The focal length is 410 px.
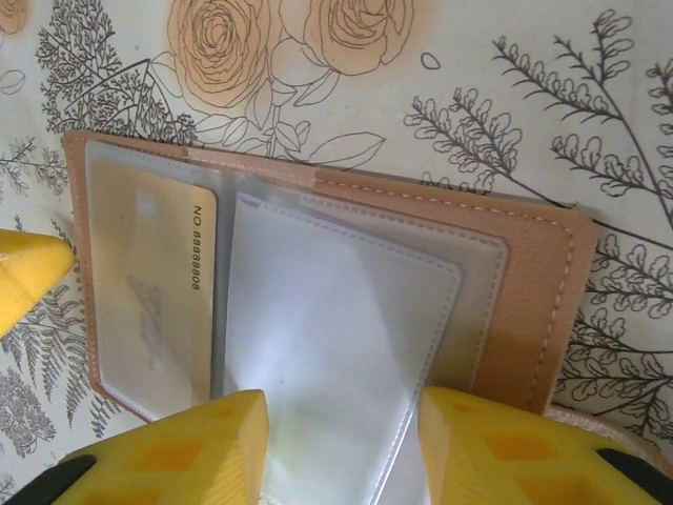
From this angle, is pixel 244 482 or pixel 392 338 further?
pixel 392 338

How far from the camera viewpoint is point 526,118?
0.258ft

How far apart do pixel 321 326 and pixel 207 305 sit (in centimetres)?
4.0

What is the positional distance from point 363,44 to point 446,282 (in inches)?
2.19

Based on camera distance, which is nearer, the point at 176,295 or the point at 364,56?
the point at 364,56

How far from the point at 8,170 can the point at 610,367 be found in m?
0.226

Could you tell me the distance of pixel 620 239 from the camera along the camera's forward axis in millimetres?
75

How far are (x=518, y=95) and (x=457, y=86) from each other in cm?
1.2

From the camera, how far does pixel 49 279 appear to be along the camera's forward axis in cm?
15.5

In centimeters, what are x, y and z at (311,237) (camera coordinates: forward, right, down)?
(10.2, -0.7, -0.4)

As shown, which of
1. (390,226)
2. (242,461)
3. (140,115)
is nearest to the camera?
(242,461)

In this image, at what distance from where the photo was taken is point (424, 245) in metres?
0.090

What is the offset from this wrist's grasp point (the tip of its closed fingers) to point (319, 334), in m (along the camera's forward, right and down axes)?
(0.012, -0.006, -0.015)

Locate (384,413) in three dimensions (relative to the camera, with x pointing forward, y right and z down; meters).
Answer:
(0.102, 0.011, 0.040)

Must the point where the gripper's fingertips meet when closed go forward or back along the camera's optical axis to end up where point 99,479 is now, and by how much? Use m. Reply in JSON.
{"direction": "back", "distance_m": 0.035}

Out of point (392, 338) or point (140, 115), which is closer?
point (392, 338)

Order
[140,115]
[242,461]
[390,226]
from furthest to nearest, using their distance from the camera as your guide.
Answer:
[140,115]
[390,226]
[242,461]

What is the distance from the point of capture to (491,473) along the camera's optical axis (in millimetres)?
58

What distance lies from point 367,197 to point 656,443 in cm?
7.6

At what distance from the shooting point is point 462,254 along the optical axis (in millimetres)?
86

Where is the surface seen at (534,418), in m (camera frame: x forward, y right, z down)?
(0.074, 0.035, 0.030)

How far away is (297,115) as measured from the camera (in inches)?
4.04

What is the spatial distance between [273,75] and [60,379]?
180mm

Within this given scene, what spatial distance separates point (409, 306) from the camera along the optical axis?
3.66 inches

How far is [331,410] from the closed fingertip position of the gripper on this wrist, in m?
0.018

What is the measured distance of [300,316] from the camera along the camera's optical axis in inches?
4.24

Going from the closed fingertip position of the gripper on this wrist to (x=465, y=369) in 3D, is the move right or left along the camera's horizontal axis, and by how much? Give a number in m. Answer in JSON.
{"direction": "right", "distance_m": 0.027}
